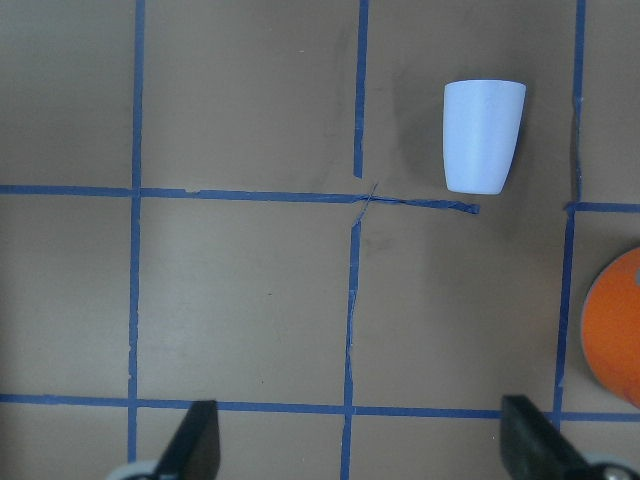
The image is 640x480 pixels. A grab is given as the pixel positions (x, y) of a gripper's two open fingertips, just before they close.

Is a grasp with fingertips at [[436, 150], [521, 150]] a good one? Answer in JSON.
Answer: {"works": true}

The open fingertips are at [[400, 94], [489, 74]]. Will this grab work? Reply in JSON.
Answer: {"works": false, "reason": "slips"}

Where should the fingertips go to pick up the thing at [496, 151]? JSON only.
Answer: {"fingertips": [[434, 137], [523, 146]]}

